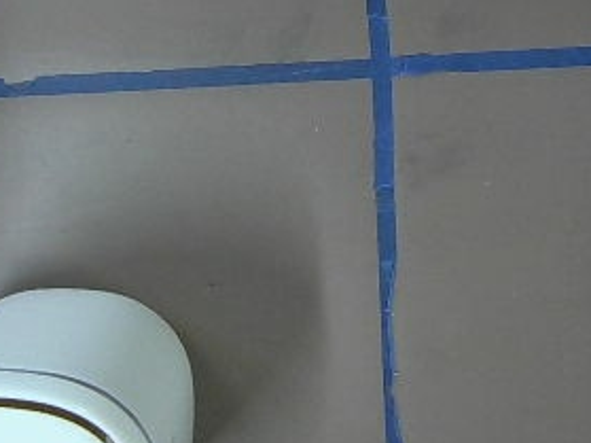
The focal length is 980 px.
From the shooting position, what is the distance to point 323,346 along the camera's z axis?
1.727 ft

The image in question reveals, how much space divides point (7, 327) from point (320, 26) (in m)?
0.20

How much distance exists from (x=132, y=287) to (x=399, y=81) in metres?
0.17

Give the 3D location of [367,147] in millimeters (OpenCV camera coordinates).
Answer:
(37, -38, 496)

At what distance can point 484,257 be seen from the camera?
1.668 ft

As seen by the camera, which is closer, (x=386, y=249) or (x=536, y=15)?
(x=536, y=15)

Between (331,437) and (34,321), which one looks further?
(331,437)

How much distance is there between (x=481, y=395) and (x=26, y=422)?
0.795 ft

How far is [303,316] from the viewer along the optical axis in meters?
0.52

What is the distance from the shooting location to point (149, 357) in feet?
1.54

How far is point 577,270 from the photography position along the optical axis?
1.664 ft

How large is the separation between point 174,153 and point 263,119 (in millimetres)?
49

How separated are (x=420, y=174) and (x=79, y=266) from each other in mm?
183

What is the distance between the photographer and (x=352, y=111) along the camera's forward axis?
0.49m

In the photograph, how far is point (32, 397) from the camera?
15.53 inches

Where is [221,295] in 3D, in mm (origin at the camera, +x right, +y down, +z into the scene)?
(-38, 38, 522)

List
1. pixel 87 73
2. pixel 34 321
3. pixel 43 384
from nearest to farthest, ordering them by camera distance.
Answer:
pixel 43 384 → pixel 34 321 → pixel 87 73

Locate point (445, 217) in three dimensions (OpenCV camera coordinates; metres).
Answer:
(0.077, -0.002, 0.504)

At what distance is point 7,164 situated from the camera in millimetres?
509

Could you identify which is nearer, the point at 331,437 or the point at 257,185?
the point at 257,185

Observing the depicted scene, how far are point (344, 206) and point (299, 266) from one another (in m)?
0.04

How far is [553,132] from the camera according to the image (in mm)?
488

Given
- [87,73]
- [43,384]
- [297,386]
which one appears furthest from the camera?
[297,386]
